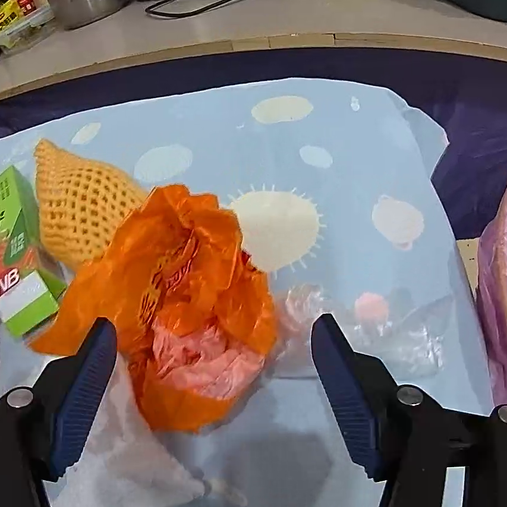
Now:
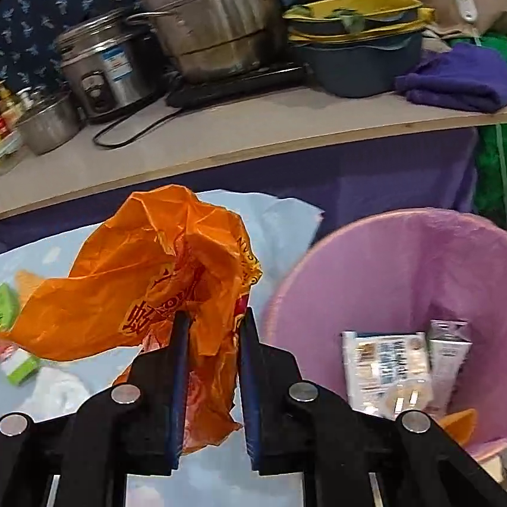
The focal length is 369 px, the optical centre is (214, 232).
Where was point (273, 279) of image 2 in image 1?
[441, 205]
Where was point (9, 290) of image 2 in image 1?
[18, 178]
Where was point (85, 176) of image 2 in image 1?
[138, 43]
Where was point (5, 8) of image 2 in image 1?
out of view
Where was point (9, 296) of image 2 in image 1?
[17, 186]
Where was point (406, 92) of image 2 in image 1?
out of view
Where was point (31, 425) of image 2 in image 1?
on the gripper
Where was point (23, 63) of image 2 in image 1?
out of view
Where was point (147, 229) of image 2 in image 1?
moved
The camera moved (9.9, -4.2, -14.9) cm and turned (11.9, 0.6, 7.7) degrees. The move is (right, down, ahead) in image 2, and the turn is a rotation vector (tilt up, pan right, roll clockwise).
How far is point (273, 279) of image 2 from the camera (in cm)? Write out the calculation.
Same point in image 1: (441, 205)
Lens distortion: too large to triangulate
Depth by eye ≈ 38.3 cm
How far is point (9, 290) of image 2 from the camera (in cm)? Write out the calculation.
Same point in image 1: (18, 178)
Lens distortion: too large to triangulate
Depth by eye ≈ 43.5 cm
